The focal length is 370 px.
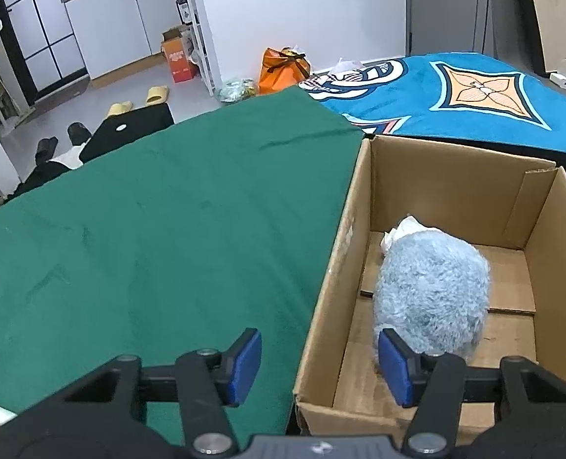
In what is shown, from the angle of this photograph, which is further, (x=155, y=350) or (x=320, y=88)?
(x=320, y=88)

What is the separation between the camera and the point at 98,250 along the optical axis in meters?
0.39

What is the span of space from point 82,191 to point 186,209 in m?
0.21

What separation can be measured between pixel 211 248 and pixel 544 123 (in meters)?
0.49

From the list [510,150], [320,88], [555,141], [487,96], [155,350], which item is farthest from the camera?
[320,88]

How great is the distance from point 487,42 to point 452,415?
4.768 ft

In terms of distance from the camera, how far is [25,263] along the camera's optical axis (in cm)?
40.5

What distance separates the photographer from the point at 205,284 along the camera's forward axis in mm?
330

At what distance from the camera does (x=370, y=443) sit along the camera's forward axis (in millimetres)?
56

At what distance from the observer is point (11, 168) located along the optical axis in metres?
1.43

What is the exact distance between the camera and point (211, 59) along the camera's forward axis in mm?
1456

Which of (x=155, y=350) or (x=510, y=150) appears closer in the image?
(x=155, y=350)

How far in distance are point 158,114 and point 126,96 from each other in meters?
1.08

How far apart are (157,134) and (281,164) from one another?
9.49 inches

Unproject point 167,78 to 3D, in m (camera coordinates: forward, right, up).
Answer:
(2.038, -0.724, 0.926)

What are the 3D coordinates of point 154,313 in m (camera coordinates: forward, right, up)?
(0.317, -0.120, -0.076)

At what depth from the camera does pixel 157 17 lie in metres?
2.11

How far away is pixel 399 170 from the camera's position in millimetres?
267

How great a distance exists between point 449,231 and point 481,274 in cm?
11.4

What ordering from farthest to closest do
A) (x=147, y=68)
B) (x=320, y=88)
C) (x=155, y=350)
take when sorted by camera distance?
(x=147, y=68) > (x=320, y=88) > (x=155, y=350)

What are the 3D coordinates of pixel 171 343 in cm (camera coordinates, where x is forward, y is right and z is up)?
(29.1, -9.6, -9.5)

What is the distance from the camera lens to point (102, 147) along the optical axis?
1.06m

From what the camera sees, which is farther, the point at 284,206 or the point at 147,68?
the point at 147,68
